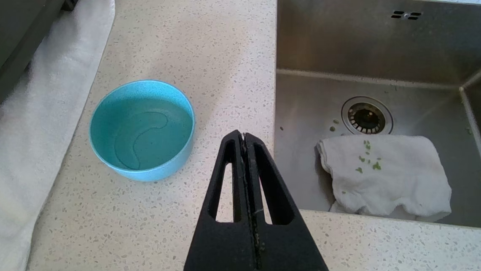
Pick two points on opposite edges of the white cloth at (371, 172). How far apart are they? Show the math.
Physical size: about 26.8 cm
Opposite edges: (322, 167), (448, 180)
Size in the image = sqrt((448 - 322)^2 + (180 - 167)^2) = 127 px
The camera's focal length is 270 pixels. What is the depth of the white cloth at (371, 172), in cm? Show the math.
Distance = focal length * physical size / size in the image = 270 * 26.8 / 127 = 57.0 cm
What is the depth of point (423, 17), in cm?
52.8
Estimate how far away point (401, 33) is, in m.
0.562
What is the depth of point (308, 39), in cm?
59.6
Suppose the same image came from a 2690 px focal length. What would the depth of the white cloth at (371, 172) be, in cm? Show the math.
Distance = focal length * physical size / size in the image = 2690 * 26.8 / 127 = 567.7 cm
